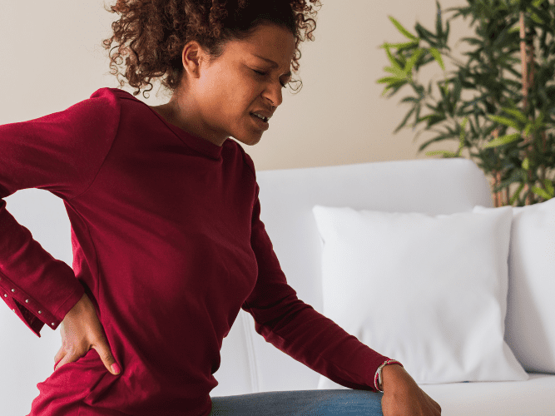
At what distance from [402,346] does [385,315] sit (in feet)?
0.26

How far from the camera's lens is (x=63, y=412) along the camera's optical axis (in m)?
0.82

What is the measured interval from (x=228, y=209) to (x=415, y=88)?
1.50 meters

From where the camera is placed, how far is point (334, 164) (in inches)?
96.0

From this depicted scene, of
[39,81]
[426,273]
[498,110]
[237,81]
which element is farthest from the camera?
[498,110]

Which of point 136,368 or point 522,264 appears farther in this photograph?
point 522,264

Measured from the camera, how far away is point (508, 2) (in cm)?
223

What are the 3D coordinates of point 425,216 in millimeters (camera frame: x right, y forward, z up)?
(375, 1661, -22)

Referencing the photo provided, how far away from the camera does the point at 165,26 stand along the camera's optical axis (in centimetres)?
93

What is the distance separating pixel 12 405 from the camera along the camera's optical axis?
141cm

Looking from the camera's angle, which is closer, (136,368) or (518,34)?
(136,368)

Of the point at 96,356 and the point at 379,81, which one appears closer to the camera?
the point at 96,356

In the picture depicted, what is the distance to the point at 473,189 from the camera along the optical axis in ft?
6.18

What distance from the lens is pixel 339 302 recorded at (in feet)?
5.24

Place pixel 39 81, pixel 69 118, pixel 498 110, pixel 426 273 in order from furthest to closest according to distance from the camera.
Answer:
pixel 498 110 > pixel 39 81 > pixel 426 273 > pixel 69 118

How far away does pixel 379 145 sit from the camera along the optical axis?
2.51m

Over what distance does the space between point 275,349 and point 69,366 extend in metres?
0.84

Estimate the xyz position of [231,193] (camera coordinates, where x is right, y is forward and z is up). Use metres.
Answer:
(-0.07, 0.98, 0.02)

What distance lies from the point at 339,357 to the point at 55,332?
0.75 m

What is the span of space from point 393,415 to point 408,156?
177cm

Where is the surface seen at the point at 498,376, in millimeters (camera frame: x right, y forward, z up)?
(510, 1524, -390)

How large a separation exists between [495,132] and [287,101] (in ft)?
2.73

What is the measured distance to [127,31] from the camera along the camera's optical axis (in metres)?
0.98
